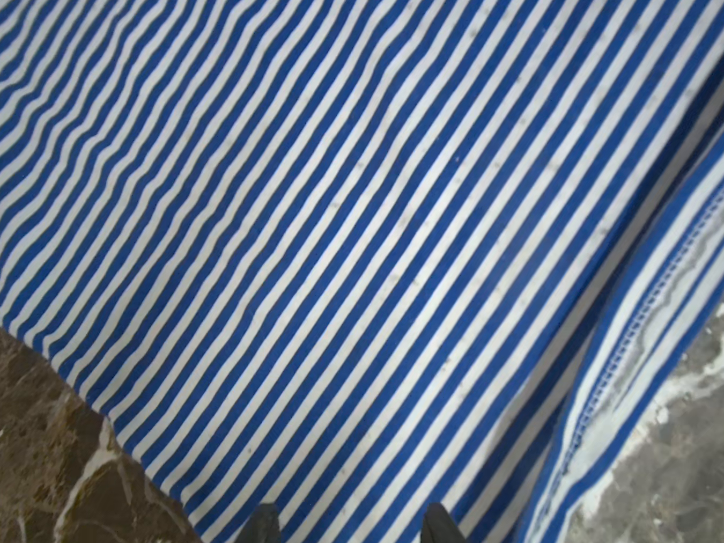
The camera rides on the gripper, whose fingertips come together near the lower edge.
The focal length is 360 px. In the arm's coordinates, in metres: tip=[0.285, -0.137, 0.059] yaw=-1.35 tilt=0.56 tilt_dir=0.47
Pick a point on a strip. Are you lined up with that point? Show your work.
Strip: at (647, 330)
Spot straight below the gripper: (369, 461)
Offset right in the image: about 0.099 m
Offset up in the image: about 0.048 m
Image right, in the arm's axes = (cos(yaw), sin(yaw)) = (cos(-1.35), sin(-1.35)) = (0.219, -0.976)
Image up, in the arm's axes = (-sin(yaw), cos(yaw)) = (0.976, 0.219)
Move = offset right * image right + offset up * image up = 0.099 * (0.219, -0.976) + 0.048 * (0.976, 0.219) = (0.069, -0.086) m
New position = tip + move = (0.285, -0.137) + (0.069, -0.086) = (0.354, -0.223) m
Length of the move = sqrt(0.069^2 + (-0.086)^2) = 0.110 m
Lined up (within 0.02 m)? 0.110 >= 0.02, so no
